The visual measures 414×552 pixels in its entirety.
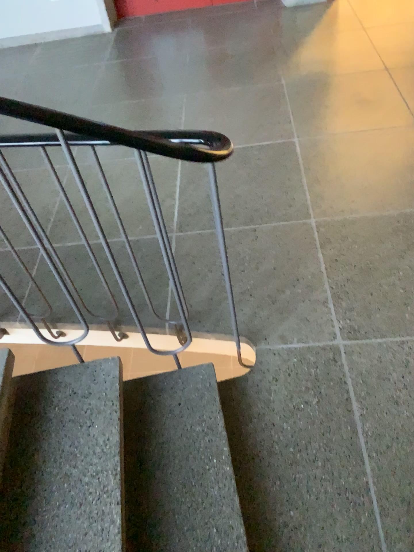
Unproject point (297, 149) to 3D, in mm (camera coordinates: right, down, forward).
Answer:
(524, -696, 2623)

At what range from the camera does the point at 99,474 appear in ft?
4.03

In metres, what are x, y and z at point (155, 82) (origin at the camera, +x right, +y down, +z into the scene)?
(-0.38, -1.42, 3.45)

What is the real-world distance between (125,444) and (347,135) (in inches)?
82.1

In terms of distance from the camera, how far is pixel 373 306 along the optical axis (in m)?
1.83

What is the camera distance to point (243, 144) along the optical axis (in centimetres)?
274

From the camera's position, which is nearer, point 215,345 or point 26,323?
point 215,345

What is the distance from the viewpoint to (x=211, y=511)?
4.17 ft

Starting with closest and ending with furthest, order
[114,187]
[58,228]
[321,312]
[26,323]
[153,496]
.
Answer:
[153,496] < [321,312] < [26,323] < [58,228] < [114,187]

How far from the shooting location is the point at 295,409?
5.18ft

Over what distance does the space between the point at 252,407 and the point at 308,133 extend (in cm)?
176

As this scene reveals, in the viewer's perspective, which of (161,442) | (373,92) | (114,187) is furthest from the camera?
(373,92)

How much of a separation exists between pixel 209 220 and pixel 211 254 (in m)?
0.22

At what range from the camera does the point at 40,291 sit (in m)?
2.09

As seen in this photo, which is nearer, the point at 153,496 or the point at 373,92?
the point at 153,496

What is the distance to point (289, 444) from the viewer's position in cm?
150

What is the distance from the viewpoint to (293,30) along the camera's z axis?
376 centimetres

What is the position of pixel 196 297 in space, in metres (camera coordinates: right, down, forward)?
(-0.04, 0.12, 1.99)

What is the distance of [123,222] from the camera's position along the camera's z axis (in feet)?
7.65

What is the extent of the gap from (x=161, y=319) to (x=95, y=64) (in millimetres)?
2767

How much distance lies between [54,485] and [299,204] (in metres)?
1.66

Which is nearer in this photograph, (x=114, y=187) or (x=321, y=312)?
(x=321, y=312)

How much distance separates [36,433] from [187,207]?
1.35 meters
